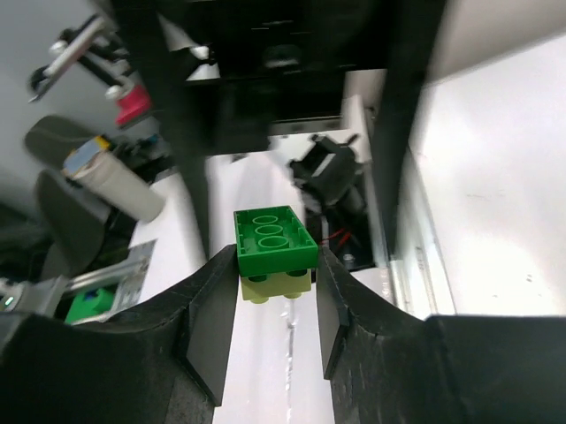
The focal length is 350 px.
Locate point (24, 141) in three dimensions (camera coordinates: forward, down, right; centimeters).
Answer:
(235.8, -46.6, -183.1)

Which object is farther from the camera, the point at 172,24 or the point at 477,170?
the point at 477,170

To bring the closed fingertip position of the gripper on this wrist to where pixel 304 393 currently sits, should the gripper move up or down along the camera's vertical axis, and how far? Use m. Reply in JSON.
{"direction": "down", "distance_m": 0.210}

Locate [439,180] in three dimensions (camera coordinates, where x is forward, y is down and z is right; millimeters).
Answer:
(509, -43, 219)

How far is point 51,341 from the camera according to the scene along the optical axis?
1.52 inches

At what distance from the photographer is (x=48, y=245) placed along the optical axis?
2.706m

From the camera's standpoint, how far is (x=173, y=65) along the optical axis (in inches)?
5.36

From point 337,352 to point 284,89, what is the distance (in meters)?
0.136

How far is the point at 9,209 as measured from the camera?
2463 mm

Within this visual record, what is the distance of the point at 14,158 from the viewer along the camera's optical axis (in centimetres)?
236.5

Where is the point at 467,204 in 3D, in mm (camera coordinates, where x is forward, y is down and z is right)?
(465, -7, 238)

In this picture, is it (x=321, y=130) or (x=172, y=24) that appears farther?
(x=321, y=130)

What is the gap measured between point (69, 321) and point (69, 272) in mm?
993

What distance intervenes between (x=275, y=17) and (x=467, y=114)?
19.83 inches

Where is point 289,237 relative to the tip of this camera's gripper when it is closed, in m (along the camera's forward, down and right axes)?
(0.008, -0.007, 0.005)

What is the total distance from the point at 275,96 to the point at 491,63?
57.7cm

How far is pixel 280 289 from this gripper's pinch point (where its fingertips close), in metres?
0.015

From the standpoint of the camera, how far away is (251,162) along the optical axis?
771 millimetres

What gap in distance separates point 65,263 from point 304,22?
1874 millimetres

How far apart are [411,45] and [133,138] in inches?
112.19

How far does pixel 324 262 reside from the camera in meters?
0.123

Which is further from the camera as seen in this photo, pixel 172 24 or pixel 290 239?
pixel 290 239

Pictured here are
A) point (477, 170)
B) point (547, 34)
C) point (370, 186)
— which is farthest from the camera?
point (547, 34)

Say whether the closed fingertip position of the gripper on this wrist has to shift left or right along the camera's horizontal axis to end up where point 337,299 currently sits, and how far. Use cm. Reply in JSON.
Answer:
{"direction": "right", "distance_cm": 1.8}

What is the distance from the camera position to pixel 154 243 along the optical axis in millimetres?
783

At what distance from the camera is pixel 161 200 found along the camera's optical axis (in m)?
0.855

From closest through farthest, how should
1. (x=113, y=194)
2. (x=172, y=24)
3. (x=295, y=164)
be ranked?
(x=172, y=24)
(x=295, y=164)
(x=113, y=194)
